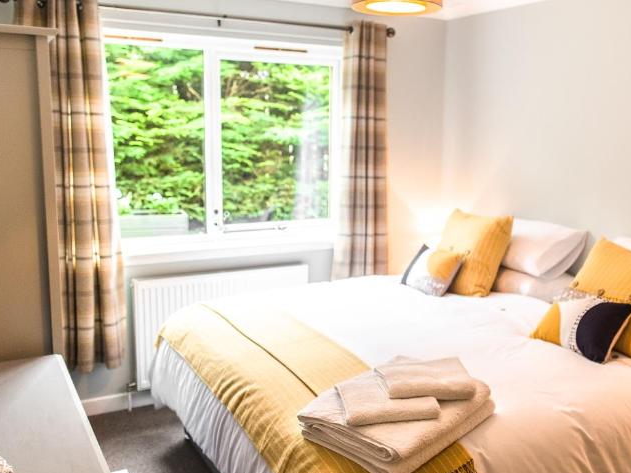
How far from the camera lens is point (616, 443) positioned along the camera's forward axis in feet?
6.99

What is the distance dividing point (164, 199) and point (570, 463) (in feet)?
9.24

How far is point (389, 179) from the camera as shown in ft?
14.9

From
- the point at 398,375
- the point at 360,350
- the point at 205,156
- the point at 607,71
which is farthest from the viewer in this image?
the point at 205,156

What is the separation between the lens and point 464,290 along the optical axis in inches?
139

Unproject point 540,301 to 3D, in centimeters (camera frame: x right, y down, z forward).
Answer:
(116, 34, 337)

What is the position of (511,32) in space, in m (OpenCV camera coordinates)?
(1.21, -1.26, 4.01)

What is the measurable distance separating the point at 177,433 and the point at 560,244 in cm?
227

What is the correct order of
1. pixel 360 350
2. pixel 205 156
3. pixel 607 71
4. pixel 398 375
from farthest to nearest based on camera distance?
pixel 205 156
pixel 607 71
pixel 360 350
pixel 398 375

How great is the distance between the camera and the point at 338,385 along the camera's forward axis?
2.16 meters

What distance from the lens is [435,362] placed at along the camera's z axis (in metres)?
2.27

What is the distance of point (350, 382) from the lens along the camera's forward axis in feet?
7.07

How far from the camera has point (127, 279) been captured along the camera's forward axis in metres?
3.89

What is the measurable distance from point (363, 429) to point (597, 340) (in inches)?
45.0

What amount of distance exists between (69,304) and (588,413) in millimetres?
2638

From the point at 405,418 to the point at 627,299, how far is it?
52.0 inches

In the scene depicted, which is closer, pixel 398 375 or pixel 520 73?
pixel 398 375

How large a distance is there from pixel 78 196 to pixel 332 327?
4.99 ft

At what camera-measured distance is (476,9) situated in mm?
4242

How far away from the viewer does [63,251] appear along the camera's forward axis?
358 cm

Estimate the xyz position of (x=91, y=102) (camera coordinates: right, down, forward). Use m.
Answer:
(-1.14, -0.69, 3.53)

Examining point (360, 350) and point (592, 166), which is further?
point (592, 166)

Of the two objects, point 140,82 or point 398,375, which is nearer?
point 398,375
